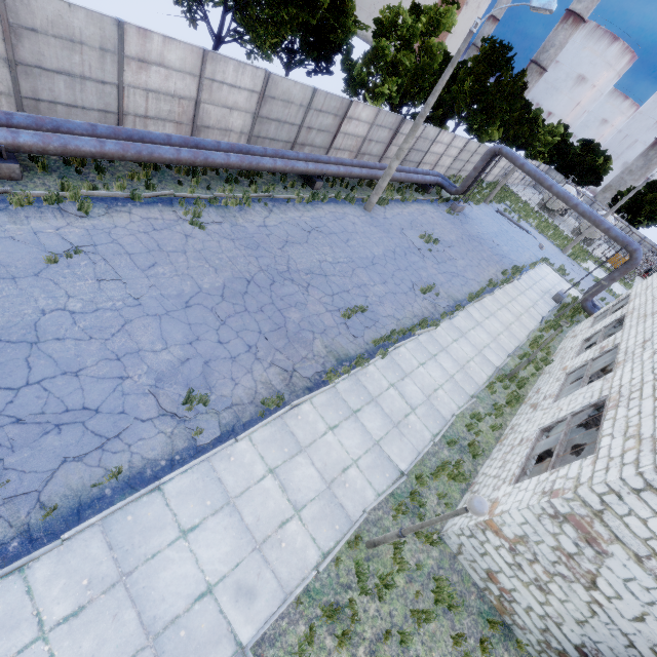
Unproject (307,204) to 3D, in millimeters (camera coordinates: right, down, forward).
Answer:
(-1043, -6131, 16281)

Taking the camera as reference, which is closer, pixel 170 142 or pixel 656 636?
pixel 656 636

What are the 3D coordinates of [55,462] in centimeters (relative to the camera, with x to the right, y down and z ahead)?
(-483, 237, 582)

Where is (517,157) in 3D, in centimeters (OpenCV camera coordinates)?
(1313, -1185, 2277)

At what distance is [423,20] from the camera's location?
89.5ft

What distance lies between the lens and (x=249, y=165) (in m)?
14.0

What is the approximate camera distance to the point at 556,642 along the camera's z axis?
6.80 m

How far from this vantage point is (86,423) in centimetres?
641

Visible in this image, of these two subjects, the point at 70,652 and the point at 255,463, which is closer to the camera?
the point at 70,652

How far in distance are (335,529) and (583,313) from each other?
25445 millimetres

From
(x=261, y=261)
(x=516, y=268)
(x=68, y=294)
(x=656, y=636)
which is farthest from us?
(x=516, y=268)

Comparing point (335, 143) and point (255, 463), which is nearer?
point (255, 463)

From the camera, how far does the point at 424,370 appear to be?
12078 millimetres

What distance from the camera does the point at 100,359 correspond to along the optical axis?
7289 mm

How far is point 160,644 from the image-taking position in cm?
503

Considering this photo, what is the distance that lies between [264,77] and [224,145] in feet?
12.9

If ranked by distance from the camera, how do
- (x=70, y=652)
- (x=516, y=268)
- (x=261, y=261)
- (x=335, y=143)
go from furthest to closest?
(x=516, y=268), (x=335, y=143), (x=261, y=261), (x=70, y=652)

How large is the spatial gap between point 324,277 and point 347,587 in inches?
381

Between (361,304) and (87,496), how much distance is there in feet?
32.5

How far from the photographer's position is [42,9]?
9.32m

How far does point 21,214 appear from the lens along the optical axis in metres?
8.77

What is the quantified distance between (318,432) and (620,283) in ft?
146

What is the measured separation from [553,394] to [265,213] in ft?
43.1
